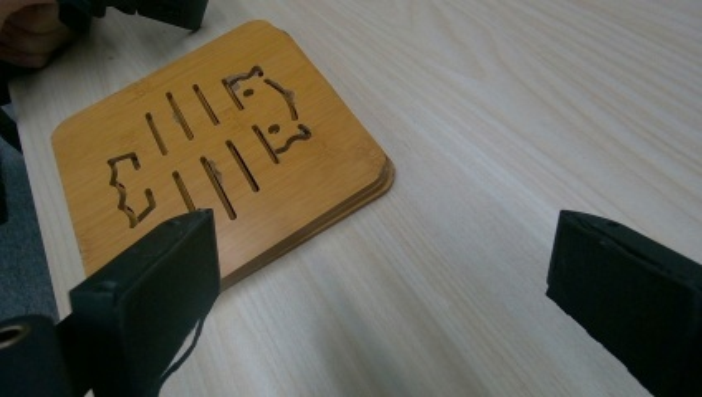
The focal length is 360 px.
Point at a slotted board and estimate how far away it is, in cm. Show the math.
Position in the image: (230, 136)
Edges: (78, 239), (339, 99)
Size in pixels = √((339 - 78)² + (239 - 99)²) = 296 px
Actual size ≈ 14.1 cm
Distance from the camera = focal length · actual size / size in pixels = 360 · 14.1 / 296 = 17.1 cm
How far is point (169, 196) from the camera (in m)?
0.171
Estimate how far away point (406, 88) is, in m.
0.197
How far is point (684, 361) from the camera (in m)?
0.059
